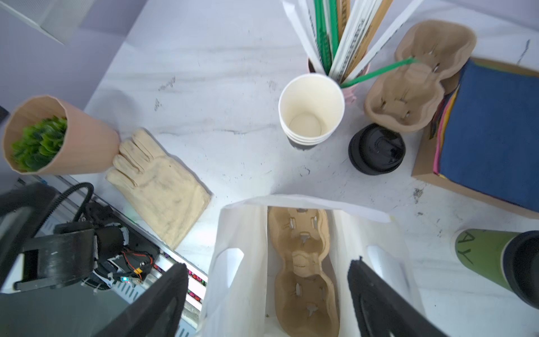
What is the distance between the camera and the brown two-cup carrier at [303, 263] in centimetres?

33.3

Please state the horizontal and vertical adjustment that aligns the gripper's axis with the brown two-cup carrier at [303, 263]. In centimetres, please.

right: 6.4, down: 20.6

